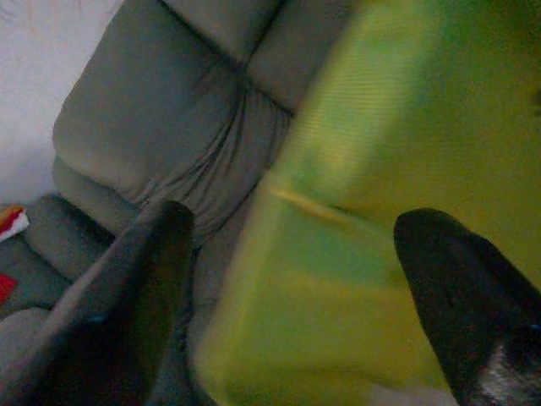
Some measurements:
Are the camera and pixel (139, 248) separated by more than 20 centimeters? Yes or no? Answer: No.
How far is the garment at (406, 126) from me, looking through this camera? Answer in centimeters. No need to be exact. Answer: 10 centimeters.
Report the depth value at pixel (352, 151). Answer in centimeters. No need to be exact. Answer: 10 centimeters.
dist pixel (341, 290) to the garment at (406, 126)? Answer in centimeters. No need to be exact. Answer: 5 centimeters.
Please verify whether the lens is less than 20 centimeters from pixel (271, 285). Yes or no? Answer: Yes.
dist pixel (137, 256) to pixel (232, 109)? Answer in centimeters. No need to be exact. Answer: 93 centimeters.
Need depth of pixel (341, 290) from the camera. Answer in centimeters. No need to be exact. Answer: 11 centimeters.
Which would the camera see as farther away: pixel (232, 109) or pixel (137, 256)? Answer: Pixel (232, 109).
